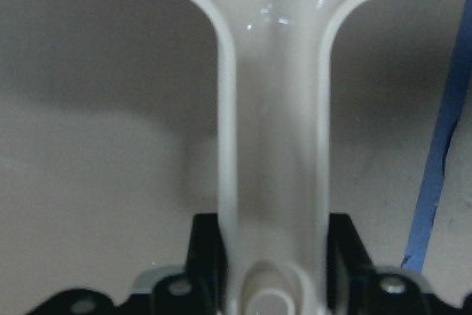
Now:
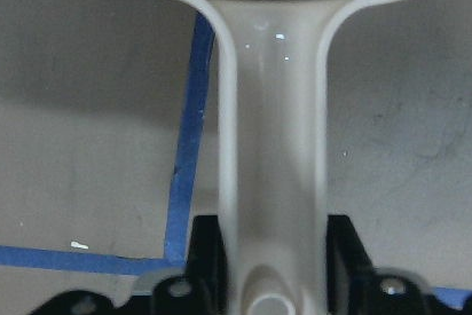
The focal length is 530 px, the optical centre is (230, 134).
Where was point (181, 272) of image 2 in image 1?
on the gripper
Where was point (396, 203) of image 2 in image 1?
out of view
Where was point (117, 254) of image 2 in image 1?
out of view
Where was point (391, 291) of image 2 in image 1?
on the gripper
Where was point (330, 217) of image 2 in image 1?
on the gripper
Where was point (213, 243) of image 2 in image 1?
on the gripper
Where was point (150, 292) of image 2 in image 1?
on the gripper
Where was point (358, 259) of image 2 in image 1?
on the gripper
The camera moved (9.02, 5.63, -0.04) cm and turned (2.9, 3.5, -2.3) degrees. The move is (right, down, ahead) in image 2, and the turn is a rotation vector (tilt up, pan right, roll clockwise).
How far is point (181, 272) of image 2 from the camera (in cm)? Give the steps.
Same point in image 1: it moves with the camera, so can't triangulate
Estimated depth ~ 11.6 cm
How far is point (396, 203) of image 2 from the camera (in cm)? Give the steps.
Same point in image 1: out of view, so can't triangulate
Estimated depth ~ 25.7 cm
